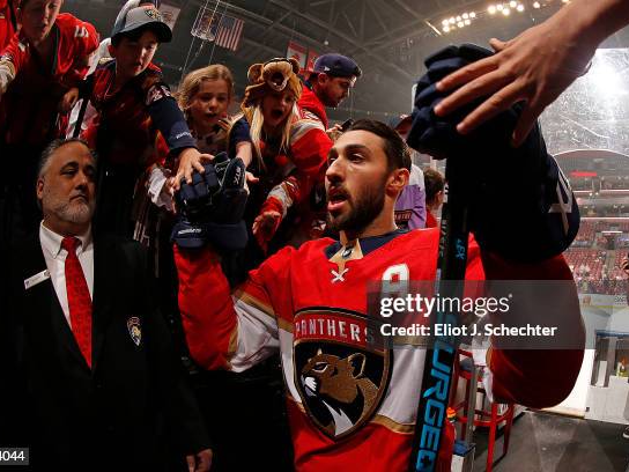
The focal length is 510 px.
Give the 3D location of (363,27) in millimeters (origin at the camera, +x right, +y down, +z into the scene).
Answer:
(691, -2941, 7276)

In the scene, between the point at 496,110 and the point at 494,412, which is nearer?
the point at 496,110

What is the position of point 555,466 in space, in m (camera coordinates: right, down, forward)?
(1.84, 1.76, 3.97)

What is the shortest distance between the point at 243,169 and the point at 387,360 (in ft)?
2.23

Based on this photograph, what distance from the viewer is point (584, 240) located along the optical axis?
6.50m

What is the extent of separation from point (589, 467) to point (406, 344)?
3490 mm

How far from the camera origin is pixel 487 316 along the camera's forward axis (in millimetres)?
1123

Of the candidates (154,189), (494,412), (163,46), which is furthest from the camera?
(163,46)

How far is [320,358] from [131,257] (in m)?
0.81

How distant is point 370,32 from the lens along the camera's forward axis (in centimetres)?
745

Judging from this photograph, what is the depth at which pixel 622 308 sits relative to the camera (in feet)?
17.6

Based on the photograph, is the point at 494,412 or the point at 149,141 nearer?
the point at 149,141

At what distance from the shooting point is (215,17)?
5174mm

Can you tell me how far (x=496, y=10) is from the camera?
22.4 feet

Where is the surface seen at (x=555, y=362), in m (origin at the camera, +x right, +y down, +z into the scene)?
(0.48, 0.25, 1.04)

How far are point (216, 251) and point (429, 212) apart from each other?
92.8 inches

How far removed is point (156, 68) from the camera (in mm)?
2058

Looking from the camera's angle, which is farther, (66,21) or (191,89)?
(191,89)

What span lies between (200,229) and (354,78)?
2033 mm

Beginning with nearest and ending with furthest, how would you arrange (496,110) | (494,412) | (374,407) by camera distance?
1. (496,110)
2. (374,407)
3. (494,412)

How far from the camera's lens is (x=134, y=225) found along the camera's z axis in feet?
7.37

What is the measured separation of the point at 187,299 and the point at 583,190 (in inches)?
288

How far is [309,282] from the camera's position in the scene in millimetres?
1584
